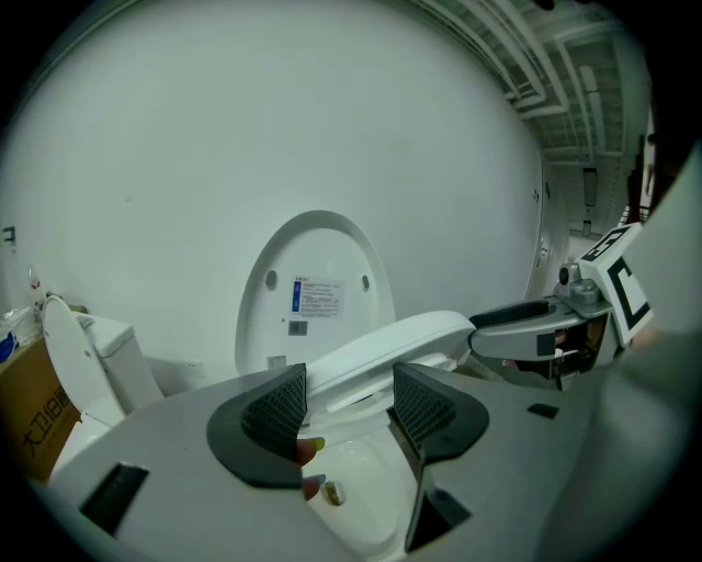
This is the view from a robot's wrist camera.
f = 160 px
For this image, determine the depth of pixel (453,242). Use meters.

0.680 m

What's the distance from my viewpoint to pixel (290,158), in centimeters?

40.0 cm

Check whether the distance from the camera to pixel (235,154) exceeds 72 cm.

no

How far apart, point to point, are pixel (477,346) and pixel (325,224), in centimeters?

42.0 cm

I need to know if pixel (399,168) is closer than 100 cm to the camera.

yes

